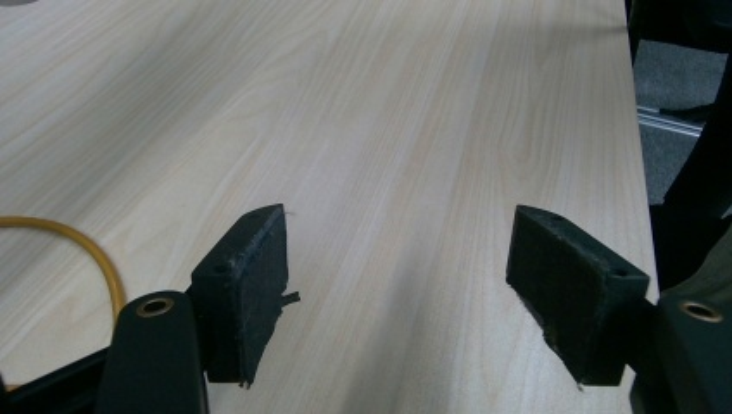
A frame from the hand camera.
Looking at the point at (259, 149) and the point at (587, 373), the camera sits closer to the point at (587, 373).
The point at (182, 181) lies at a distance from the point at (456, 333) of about 16.8 cm.
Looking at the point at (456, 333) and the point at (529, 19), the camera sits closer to the point at (456, 333).
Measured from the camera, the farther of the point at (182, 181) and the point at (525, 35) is the point at (525, 35).
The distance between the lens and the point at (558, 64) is 28.4 cm.
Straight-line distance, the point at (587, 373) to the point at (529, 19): 32.8 cm.
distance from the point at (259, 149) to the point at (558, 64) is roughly 23.0 cm
